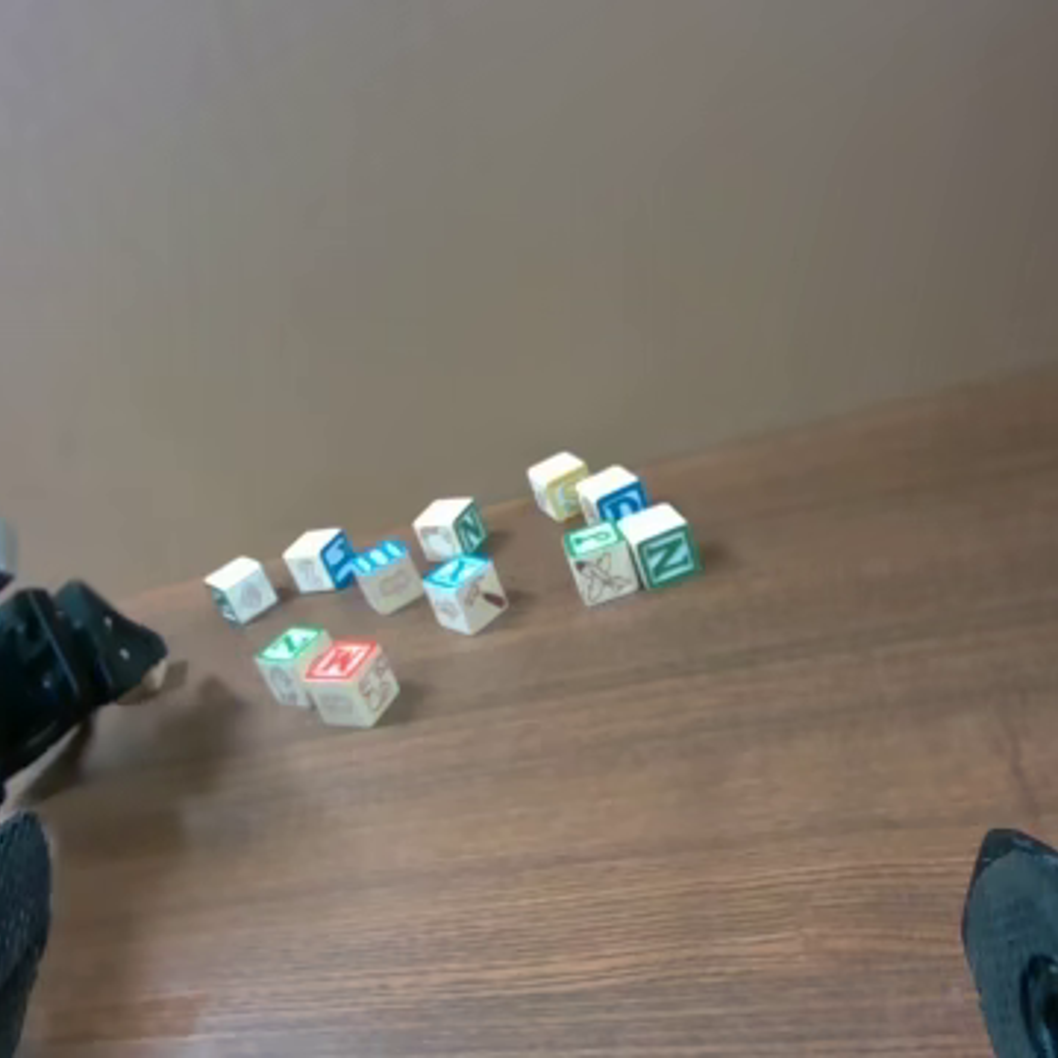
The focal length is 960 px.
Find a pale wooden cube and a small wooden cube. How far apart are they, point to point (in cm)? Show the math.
Pale wooden cube: at (351, 680), depth ~ 45.4 cm
Small wooden cube: at (598, 556), depth ~ 48.5 cm
Difference across the image ~ 13.3 cm
Depth difference = 48.5 - 45.4 = 3.1 cm
Total distance = sqrt(difference across the image**2 + depth difference**2) = sqrt(13.3**2 + 3.1**2) = 13.7 cm
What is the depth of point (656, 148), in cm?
53.9
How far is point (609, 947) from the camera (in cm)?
30.5
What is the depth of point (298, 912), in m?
0.367
